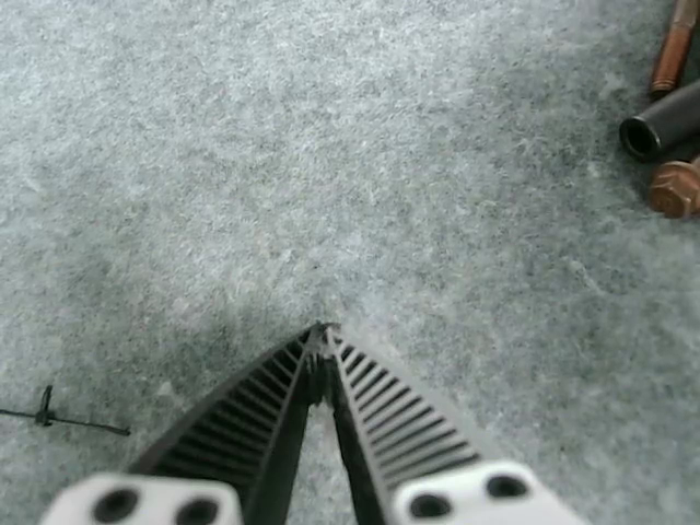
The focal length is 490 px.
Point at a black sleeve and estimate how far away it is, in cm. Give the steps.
Pixel: (666, 126)
Edge pixels: (655, 103), (678, 143)
Span in pixels = √((678 - 655)² + (143 - 103)²) = 46 px
Physical span ≈ 1.6 cm
Distance = focal length × physical span / span in pixels = 490 × 1.6 / 46 = 17.0 cm
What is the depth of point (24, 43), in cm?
25.0
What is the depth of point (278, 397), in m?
0.102
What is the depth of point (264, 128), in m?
0.206
